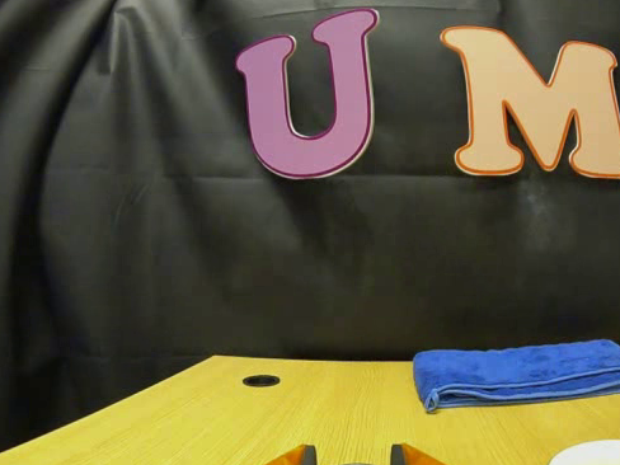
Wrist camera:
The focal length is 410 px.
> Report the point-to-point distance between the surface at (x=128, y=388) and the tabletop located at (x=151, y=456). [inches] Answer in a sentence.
The distance is about 15.1in.
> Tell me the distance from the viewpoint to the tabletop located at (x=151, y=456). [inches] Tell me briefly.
Roughly 11.0in.
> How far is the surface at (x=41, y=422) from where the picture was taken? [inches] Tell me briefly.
Around 18.8in.
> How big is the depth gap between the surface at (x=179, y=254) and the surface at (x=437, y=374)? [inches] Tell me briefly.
Around 9.1in deeper.
